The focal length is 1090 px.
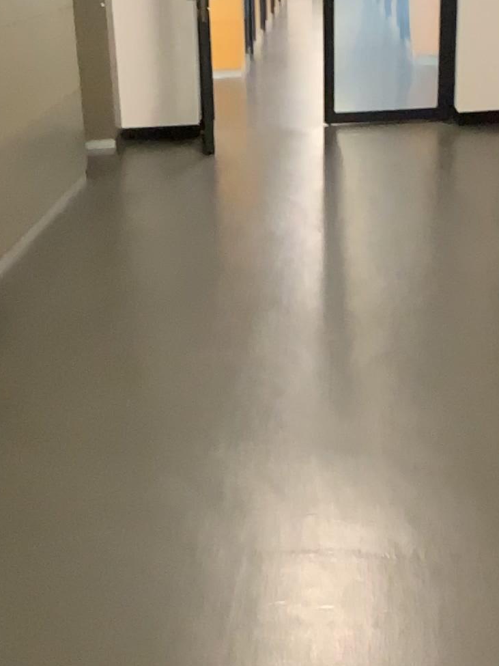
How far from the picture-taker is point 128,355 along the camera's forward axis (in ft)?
13.0

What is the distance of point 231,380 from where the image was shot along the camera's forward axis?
371 cm

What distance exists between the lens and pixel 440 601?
2.48m

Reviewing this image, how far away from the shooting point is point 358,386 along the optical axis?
11.9 ft

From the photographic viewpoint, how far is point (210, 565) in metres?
2.64

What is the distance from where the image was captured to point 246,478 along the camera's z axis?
3.05m

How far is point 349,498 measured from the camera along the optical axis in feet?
9.60

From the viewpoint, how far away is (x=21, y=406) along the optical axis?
356 centimetres
